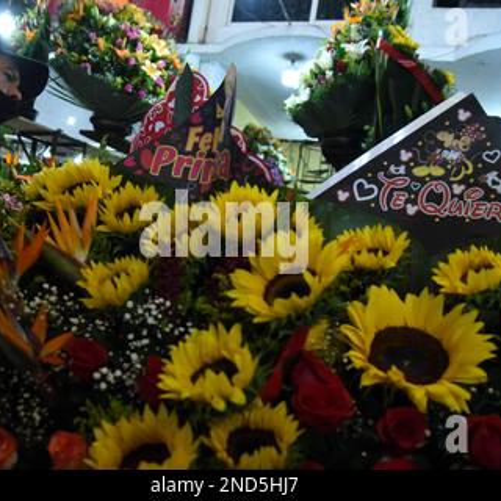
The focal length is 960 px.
Q: How wide must the gripper open to fit around the red rose at (320,395)? A rough figure will do.
A: Around 5 centimeters.
Q: What's the distance between the sunflower at (417,346) and the sunflower dark center at (409,354)? A rough figure will do.
A: Around 1 centimeter.
Q: How long is the red rose at (320,395) at its longest point? A rough figure will do.
A: Around 8 centimeters.
Q: What's the real length of the sunflower at (417,346), longest dimension? A rough figure will do.
A: Around 15 centimeters.
Q: How much does the sunflower dark center at (409,354) measure along its longest side? A rough figure will do.
A: Around 8 centimeters.
